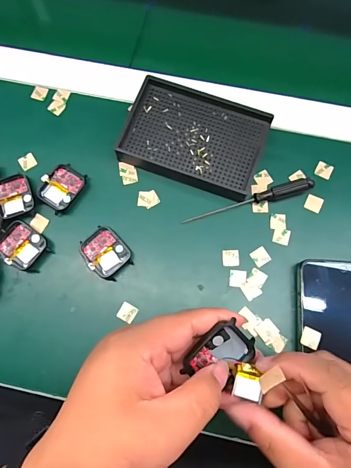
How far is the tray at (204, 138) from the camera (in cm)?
34.6
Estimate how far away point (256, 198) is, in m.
0.33
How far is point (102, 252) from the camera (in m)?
0.32
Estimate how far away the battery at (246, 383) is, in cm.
22.1
